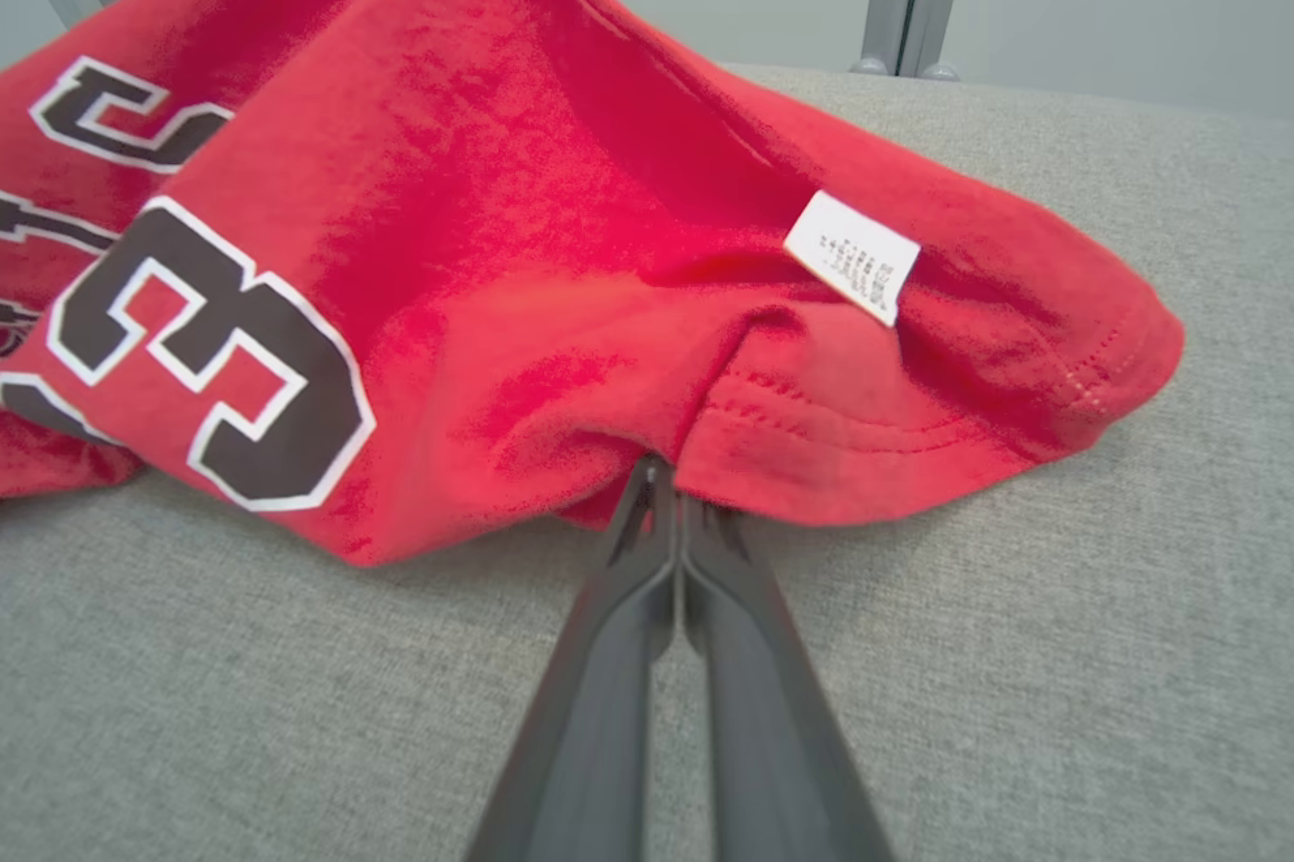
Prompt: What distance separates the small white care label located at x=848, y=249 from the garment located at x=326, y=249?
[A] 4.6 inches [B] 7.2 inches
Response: [A] 4.6 inches

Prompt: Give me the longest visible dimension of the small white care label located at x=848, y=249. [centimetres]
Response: 2.6 centimetres

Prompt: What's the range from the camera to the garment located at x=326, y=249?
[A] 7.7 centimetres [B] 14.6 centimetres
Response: [B] 14.6 centimetres

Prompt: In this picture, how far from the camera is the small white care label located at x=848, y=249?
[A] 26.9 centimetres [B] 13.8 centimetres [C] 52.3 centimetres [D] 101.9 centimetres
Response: [B] 13.8 centimetres

